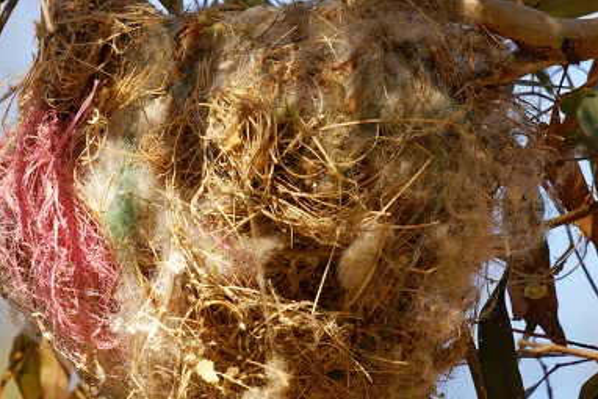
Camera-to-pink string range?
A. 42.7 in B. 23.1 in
B
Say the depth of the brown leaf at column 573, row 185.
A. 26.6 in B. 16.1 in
A
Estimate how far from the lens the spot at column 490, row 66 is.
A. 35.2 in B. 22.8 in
B
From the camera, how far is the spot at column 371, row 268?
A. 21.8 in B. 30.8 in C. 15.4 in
A
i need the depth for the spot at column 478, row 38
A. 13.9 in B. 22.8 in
B
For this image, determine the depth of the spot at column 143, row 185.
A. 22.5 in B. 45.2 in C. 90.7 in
A
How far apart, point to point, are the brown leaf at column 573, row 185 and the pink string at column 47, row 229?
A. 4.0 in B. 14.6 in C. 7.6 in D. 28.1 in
C
